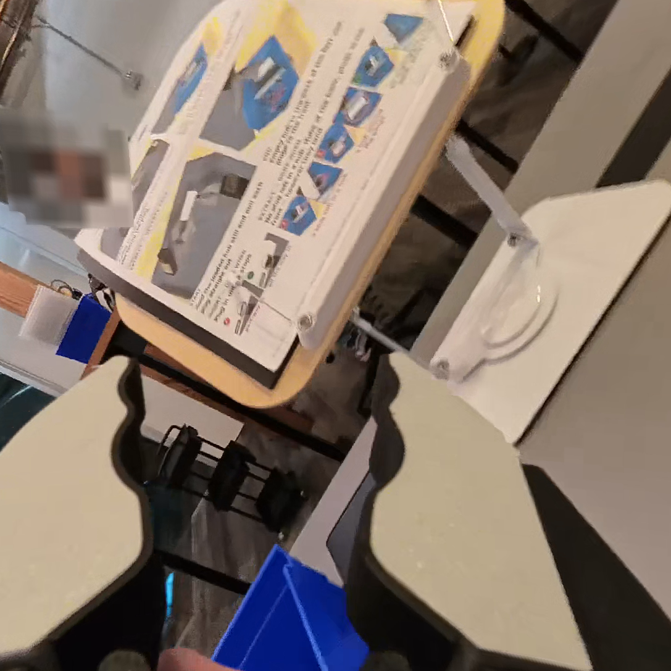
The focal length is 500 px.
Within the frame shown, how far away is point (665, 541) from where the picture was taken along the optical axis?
26.8 cm

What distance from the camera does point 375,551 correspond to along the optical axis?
0.071m

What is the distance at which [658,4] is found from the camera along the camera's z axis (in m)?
0.541

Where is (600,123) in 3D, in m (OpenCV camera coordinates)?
(0.225, -0.179, 0.516)

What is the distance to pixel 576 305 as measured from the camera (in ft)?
1.339

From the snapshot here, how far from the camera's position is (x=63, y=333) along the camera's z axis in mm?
1470

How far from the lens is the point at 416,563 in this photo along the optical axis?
0.070m

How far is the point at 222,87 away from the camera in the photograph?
457mm

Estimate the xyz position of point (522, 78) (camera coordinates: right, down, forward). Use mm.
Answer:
(873, -1239, 2866)

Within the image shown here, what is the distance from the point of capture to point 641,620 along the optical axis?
67mm

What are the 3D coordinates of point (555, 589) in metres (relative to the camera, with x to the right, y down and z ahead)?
(0.029, 0.035, 0.069)

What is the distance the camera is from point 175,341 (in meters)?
0.414
